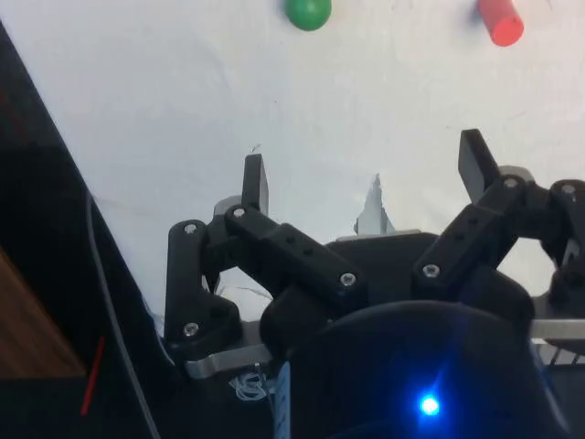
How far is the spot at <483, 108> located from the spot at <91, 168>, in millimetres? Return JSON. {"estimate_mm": 470}
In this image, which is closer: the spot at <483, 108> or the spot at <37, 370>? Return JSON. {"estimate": "spot at <483, 108>"}
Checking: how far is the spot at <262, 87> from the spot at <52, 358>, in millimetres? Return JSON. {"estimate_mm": 777}
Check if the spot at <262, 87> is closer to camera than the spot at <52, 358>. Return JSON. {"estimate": true}
